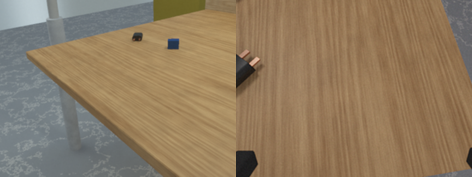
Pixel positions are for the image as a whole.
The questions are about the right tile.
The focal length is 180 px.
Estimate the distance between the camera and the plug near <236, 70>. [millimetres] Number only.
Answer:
269
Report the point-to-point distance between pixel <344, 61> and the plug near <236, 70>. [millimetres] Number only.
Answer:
165
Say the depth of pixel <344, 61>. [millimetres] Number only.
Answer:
319
